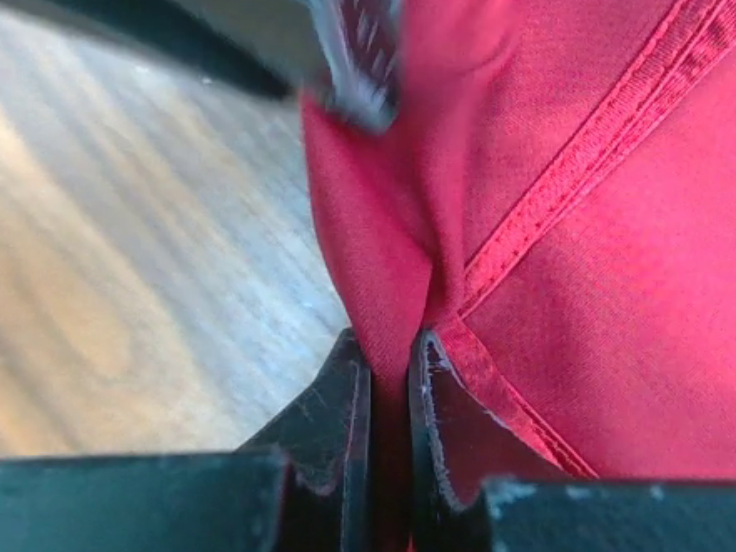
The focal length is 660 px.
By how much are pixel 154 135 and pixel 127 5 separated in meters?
0.062

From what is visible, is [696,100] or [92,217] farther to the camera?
[92,217]

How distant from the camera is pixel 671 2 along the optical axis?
0.415 ft

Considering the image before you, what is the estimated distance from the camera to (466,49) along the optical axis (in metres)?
0.133

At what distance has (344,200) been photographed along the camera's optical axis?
0.133 metres

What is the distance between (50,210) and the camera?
0.532 ft

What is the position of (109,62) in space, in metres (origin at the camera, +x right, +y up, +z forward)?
(-0.060, 0.050, 0.153)

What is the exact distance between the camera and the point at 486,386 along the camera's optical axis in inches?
5.75

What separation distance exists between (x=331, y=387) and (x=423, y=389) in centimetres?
1.5

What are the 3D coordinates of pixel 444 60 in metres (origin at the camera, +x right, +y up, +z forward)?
(0.016, 0.044, 0.134)

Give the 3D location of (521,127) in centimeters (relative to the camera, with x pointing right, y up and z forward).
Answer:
(3.2, 3.1, 13.5)

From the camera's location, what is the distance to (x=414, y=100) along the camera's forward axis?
13.7cm

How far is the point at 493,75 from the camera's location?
135 mm

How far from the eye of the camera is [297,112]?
0.150 meters

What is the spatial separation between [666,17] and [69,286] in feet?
0.489

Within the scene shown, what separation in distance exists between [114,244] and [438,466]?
11.4cm

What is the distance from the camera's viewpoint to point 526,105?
13.5cm

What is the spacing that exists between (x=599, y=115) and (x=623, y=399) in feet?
0.202

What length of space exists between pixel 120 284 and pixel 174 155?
0.035 meters

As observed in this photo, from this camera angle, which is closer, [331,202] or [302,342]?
[331,202]

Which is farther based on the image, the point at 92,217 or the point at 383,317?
the point at 92,217
